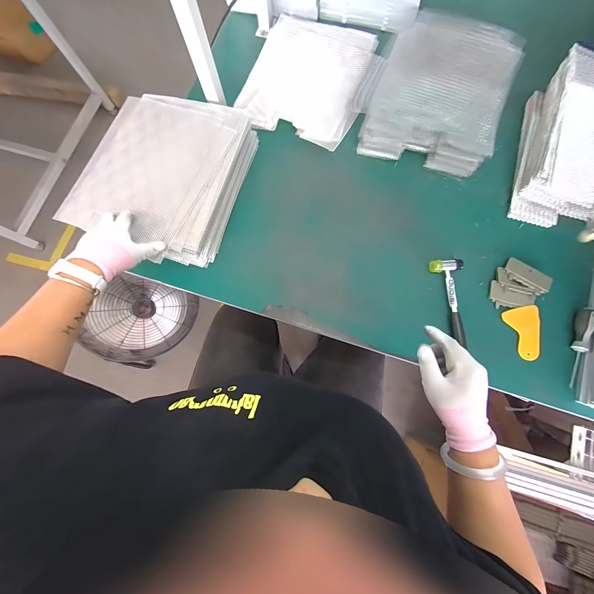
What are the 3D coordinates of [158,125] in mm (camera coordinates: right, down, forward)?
(-308, -382, 576)

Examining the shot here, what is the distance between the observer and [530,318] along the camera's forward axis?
50.7cm

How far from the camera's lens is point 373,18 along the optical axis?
0.68m

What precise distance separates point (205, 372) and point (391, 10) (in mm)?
1043

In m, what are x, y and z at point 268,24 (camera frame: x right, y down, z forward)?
(-0.077, -0.734, 0.699)

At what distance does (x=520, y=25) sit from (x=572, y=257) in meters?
0.77

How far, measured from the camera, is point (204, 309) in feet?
4.24

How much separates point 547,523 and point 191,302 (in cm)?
139.2

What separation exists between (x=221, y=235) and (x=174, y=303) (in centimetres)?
62.6

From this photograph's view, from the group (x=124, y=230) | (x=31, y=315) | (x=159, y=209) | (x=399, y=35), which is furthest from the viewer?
(x=399, y=35)

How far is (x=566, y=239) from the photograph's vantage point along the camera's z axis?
55.7cm

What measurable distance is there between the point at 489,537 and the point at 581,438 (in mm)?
517

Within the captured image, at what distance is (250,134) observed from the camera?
599 millimetres

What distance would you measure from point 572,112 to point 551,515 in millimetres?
1039

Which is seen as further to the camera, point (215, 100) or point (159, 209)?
point (215, 100)

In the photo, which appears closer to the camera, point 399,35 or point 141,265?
point 141,265

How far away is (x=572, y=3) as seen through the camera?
0.70 meters

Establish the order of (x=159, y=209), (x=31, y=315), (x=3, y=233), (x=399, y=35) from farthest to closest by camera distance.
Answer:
(x=3, y=233), (x=399, y=35), (x=159, y=209), (x=31, y=315)

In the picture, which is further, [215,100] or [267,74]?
[267,74]

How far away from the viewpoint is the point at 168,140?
56.4 centimetres

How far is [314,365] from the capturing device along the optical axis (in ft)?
2.31

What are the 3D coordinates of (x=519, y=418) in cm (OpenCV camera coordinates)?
(85.0, 46.2, 98.7)

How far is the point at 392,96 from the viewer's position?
1.967 feet
